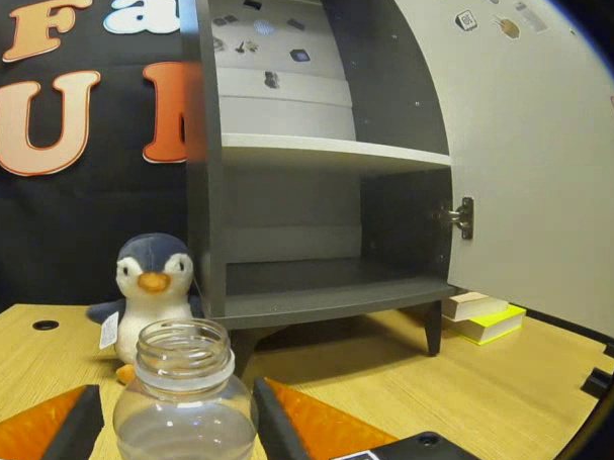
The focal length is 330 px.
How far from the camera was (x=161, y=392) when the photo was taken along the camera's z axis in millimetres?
97

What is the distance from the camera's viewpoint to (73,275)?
621 millimetres

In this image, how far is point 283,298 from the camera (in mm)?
389

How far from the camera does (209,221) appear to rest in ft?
1.019

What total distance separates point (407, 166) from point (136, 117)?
61.0cm

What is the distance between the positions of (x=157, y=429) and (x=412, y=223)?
0.535 metres

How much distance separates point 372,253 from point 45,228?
754mm

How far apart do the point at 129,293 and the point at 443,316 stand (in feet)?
1.612

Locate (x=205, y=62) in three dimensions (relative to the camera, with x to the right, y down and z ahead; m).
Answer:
(-0.088, -0.204, 0.291)

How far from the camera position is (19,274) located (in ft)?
1.836

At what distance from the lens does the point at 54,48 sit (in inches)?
21.87

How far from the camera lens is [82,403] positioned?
0.094 meters

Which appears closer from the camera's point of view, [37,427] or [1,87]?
[37,427]

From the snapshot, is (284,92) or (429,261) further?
(284,92)

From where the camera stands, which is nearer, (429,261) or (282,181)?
(429,261)

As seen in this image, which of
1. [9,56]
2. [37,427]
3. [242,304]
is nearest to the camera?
[37,427]

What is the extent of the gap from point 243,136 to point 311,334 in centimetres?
41.4

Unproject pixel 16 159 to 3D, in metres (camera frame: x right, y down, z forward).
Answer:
(-0.685, -0.221, 0.536)

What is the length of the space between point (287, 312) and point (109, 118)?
26.14 inches

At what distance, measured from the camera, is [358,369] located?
0.447 m

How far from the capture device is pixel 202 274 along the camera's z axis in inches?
14.18

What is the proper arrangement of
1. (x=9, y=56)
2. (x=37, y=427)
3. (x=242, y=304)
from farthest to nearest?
1. (x=9, y=56)
2. (x=242, y=304)
3. (x=37, y=427)

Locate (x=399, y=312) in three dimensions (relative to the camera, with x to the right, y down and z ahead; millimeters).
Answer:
(220, 198, 693)
